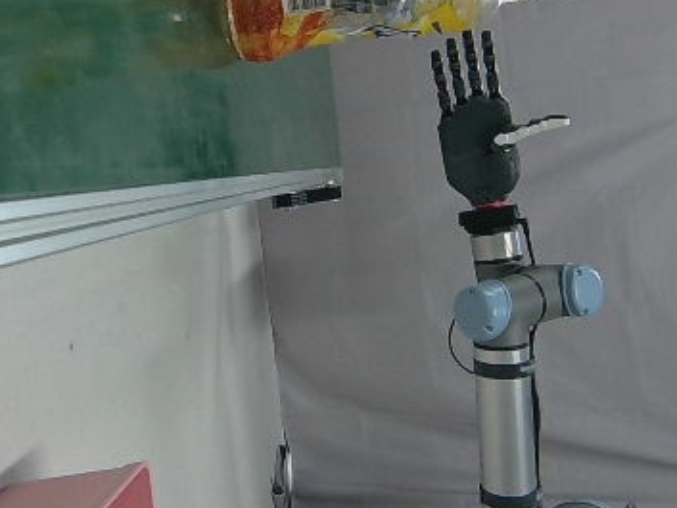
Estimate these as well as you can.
What's the distance from my viewpoint to pixel (363,171) in cm?
168 cm
What depth does the camera see pixel (217,200) at in cm?
53 cm
Give me the range from the camera to pixel (670,171). Measure in cm.
163 cm
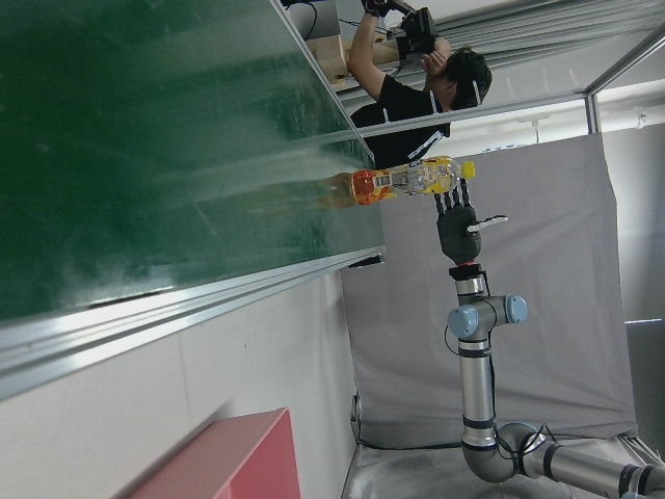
What's the distance from my viewpoint to pixel (458,216) in cm?
130 cm
What depth does the camera see pixel (100,317) at in cm?
16 cm
Give me the range from the camera to pixel (589,290). Measure in cm.
159 cm
